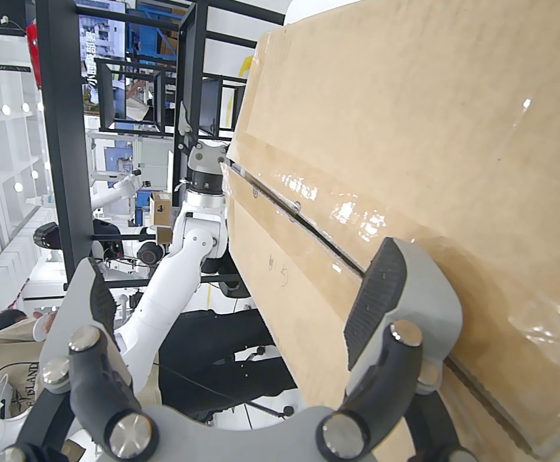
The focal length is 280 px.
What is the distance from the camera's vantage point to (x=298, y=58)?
0.21 metres

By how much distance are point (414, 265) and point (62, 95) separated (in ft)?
2.91

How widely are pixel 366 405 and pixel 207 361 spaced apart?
39.14 inches

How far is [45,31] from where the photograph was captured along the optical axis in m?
0.54

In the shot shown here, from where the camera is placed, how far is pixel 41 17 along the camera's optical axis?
52.7 cm

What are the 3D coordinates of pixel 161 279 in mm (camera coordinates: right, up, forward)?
(-224, -98, 508)

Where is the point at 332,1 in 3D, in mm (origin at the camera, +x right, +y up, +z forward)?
(79, 341, 425)

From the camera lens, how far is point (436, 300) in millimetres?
86

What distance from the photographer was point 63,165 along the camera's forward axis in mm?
655

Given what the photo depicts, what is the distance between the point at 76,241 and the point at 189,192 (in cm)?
49.7

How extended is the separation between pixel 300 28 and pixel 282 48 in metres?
0.03

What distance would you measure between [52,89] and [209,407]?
1.03m

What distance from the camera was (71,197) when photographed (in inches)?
28.50

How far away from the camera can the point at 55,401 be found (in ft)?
0.23

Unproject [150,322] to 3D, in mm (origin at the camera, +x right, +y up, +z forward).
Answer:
(-237, -173, 489)

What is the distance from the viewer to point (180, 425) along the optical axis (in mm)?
58

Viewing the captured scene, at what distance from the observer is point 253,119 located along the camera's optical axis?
282mm
